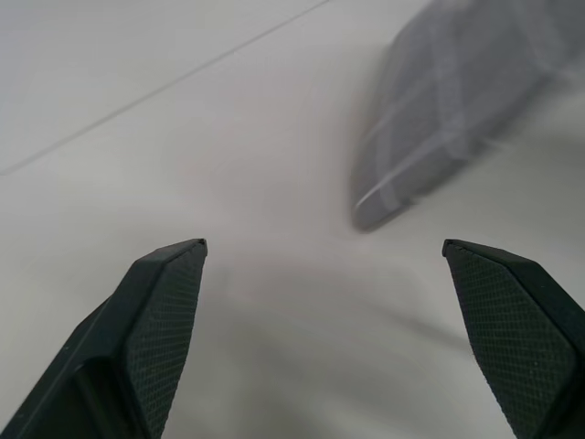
depth from camera for the point at (163, 347)
a. 26.9 centimetres b. 6.9 centimetres c. 3.5 centimetres d. 13.7 centimetres
b. 6.9 centimetres

please estimate depth for the point at (521, 305)
a. 6.9 centimetres b. 3.7 centimetres c. 12.9 centimetres d. 24.2 centimetres
a. 6.9 centimetres

So which is further, the point at (476, 297) or the point at (552, 420)?
a. the point at (552, 420) b. the point at (476, 297)
b. the point at (476, 297)

Can you tell how far the point at (351, 206) is from the camera?
a. 10.2 centimetres b. 15.6 centimetres c. 23.8 centimetres
b. 15.6 centimetres

Distance between the point at (351, 206) and the point at (521, 305) please
a. 9.2 centimetres b. 23.0 centimetres c. 5.8 centimetres d. 14.5 centimetres
a. 9.2 centimetres

Please estimate how far the point at (476, 297) lies from the point at (138, 326).
a. 7.5 centimetres b. 1.1 centimetres c. 2.1 centimetres d. 3.9 centimetres
a. 7.5 centimetres

